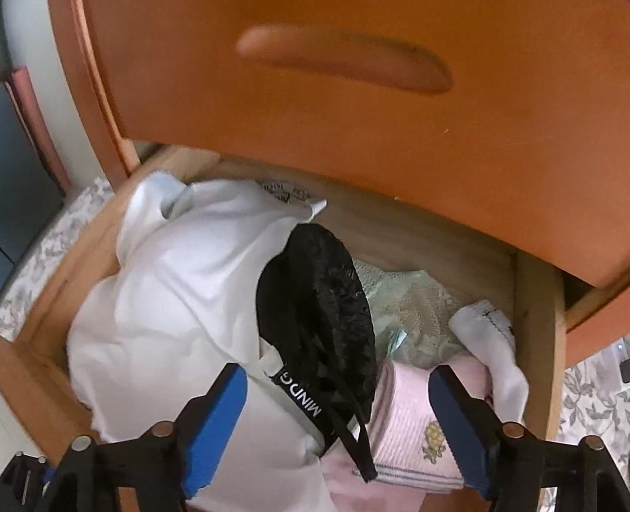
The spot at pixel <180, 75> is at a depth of 14.6 cm.
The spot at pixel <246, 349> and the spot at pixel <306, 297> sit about 5.1 cm from each other.
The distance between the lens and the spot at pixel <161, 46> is 13.2 cm.
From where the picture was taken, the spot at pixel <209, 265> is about 20.6 cm away.
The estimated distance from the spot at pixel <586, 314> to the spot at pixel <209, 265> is 26.5 cm.
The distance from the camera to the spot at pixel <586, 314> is 14.3 cm.
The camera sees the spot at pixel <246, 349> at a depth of 18.3 cm.
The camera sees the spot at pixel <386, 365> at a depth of 16.5 cm.
